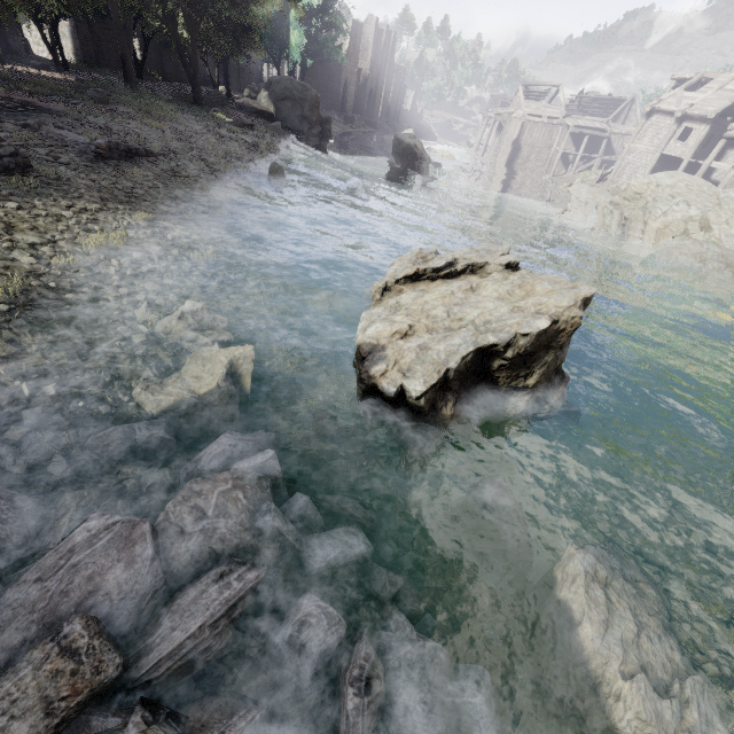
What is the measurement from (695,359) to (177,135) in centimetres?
1856

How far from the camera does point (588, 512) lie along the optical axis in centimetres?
511

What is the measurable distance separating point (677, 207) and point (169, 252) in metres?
25.2

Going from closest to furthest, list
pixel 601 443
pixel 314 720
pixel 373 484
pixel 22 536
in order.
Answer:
pixel 314 720, pixel 22 536, pixel 373 484, pixel 601 443

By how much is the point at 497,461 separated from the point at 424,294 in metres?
2.59

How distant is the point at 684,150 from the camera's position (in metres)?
29.9

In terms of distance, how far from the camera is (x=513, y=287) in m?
5.14

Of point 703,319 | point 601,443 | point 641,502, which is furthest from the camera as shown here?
point 703,319

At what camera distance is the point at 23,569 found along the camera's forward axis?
2713 mm

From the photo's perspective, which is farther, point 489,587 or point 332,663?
point 489,587

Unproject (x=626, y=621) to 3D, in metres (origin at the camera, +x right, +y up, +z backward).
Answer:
(2.41, -2.36, -3.40)

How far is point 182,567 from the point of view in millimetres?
2854

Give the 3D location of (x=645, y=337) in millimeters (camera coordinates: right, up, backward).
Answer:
(8318, 875, -10977)

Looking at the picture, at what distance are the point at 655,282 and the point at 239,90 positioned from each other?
5759cm

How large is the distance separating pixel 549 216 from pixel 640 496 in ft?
86.5

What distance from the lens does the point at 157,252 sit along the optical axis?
22.3 feet

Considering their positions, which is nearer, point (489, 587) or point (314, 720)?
point (314, 720)

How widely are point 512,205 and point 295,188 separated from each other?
20.1 m

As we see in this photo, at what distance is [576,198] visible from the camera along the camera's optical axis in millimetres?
31625

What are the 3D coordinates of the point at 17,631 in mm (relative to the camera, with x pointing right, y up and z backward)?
(-2187, -1656, -2299)

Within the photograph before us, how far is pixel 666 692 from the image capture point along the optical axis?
3.11 m

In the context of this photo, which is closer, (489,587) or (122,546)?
(122,546)

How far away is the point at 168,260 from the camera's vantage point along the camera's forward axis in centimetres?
670
